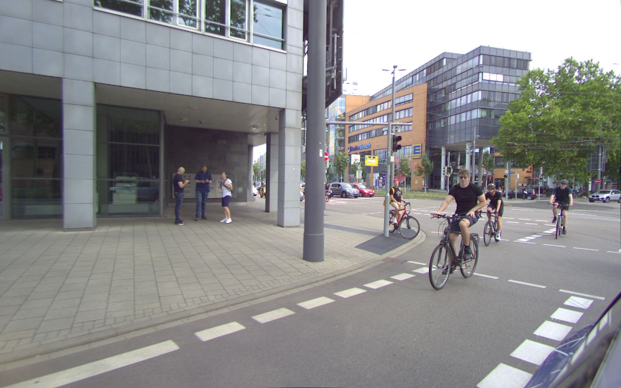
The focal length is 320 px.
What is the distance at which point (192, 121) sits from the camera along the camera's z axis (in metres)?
13.7

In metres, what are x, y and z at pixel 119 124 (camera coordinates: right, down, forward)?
(-8.69, -2.93, 14.90)

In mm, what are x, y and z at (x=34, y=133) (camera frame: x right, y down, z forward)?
(-9599, -1925, 11337)

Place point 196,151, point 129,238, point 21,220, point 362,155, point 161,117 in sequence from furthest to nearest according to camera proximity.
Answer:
point 362,155 → point 196,151 → point 161,117 → point 21,220 → point 129,238

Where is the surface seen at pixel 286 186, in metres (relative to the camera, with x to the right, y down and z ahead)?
(-0.68, -0.13, 10.82)

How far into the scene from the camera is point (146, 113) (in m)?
12.3

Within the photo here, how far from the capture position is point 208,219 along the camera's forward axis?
11199 millimetres

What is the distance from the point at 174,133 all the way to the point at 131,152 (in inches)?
94.2

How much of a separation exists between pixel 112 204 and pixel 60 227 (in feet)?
8.75

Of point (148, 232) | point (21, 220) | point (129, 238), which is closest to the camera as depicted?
point (129, 238)

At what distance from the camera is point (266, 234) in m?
9.06

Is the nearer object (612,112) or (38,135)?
(38,135)

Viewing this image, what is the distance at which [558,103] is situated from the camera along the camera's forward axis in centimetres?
4498

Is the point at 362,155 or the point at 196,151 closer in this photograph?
the point at 196,151

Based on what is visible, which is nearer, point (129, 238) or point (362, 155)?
point (129, 238)

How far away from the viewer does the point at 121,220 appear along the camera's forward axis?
9844mm

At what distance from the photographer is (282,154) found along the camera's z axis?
1100cm

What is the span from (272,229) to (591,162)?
2262 inches

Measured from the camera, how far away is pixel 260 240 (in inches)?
322

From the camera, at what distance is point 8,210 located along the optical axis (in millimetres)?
9467

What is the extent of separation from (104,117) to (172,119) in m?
2.44

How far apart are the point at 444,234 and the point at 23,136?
11.9 metres

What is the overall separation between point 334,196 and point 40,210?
2611 cm
